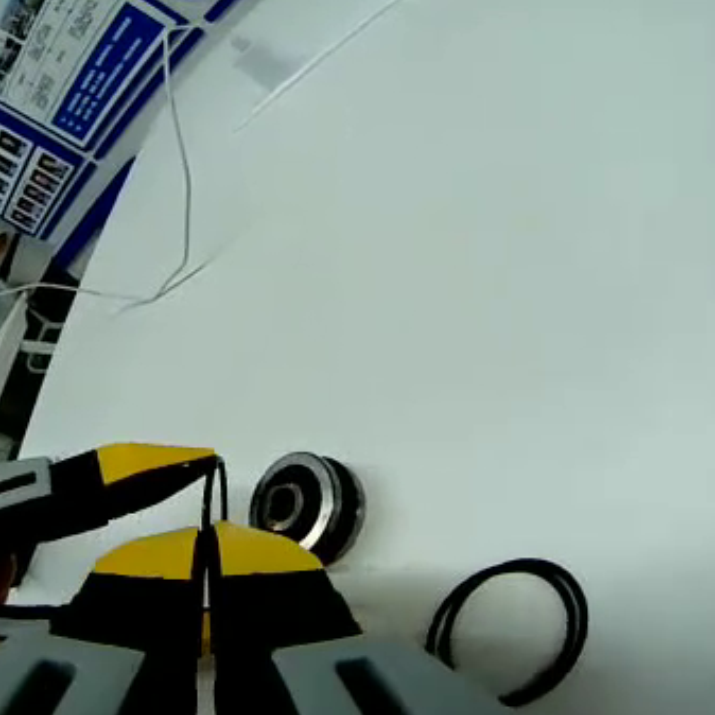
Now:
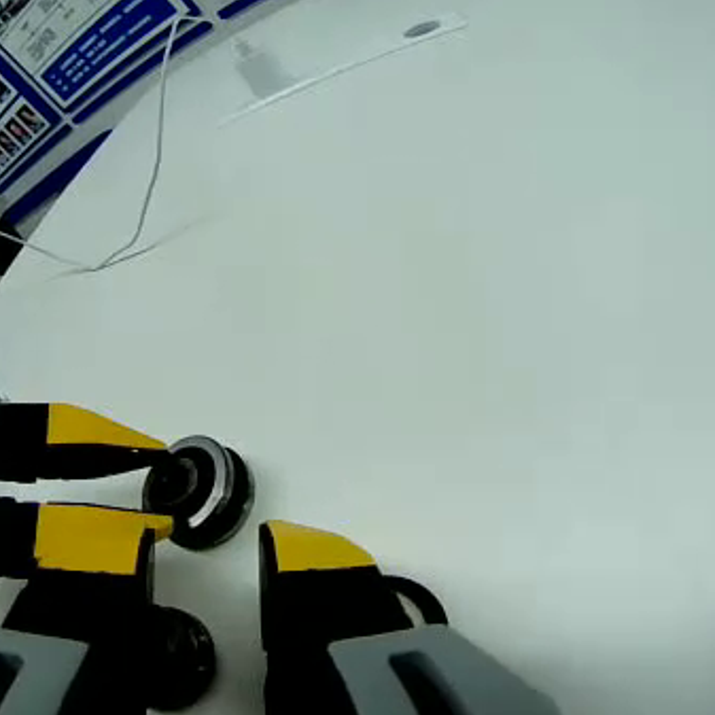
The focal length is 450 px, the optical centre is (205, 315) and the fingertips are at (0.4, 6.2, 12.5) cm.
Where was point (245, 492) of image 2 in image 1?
[354, 499]
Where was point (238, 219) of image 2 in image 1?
[281, 217]
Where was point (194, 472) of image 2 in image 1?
[298, 492]
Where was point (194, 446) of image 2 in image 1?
[292, 464]
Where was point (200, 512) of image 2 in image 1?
[312, 531]
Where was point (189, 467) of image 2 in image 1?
[294, 489]
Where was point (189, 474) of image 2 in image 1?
[295, 495]
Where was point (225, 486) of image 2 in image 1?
[334, 499]
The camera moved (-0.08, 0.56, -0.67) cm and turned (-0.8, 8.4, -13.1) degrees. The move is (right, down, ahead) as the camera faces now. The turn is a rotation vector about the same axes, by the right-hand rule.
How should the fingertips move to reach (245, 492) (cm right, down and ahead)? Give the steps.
In image 1: (354, 499)
Lens distortion: too large to triangulate
Depth by eye: about 15.5 cm
Right of the camera: about 1.4 cm
Down from the camera: about 6.5 cm
From the fingertips = (right, down, depth) - fingertips = (1.4, 6.5, 15.5) - (0.4, 6.2, 12.5) = (1.0, 0.3, 3.0) cm
Would the fingertips close on that exact spot? no
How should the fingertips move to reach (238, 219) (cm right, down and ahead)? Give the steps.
In image 1: (281, 217)
Lens distortion: small
Corrected for the turn = (281, 217) rotated by (0.8, -8.4, 13.1) degrees = (236, 224)
Shift in y = 224 - 219 = 5 px, too small to triangulate
Depth by eye: about 30.8 cm
Right of the camera = (x - centre x) * depth / focal length = (238 - 205) * 30.8 / 450 = 2.3 cm
Down from the camera = (y - centre y) * depth / focal length = (219 - 315) * 30.8 / 450 = -6.6 cm
From the fingertips = (right, down, depth) - fingertips = (2.3, -6.6, 30.8) - (0.4, 6.2, 12.5) = (1.9, -12.8, 18.3) cm
Would the fingertips close on that exact spot? no
